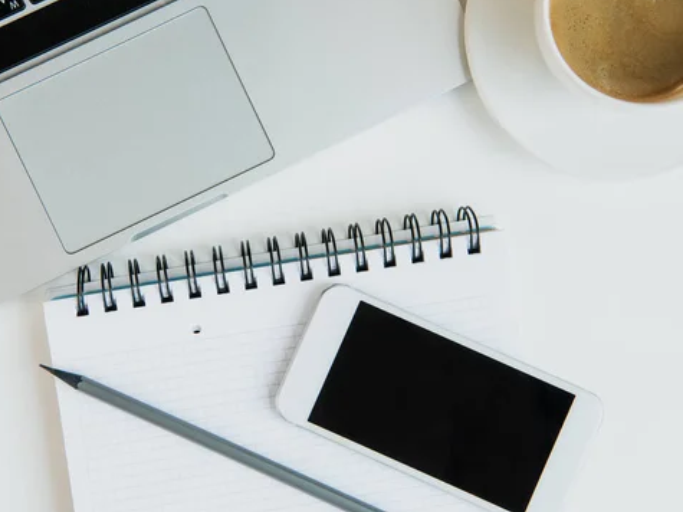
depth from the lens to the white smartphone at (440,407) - 53 cm
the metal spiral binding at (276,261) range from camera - 53 cm
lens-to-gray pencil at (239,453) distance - 53 cm
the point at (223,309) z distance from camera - 53 cm
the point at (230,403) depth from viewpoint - 54 cm
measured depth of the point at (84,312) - 53 cm
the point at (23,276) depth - 51 cm
